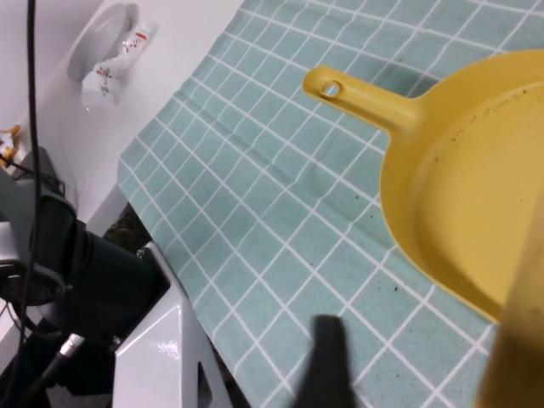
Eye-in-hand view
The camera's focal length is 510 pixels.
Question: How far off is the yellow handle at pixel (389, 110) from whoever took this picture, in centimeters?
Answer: 42.2 cm

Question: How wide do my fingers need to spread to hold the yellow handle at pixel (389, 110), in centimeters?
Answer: 2.9 cm

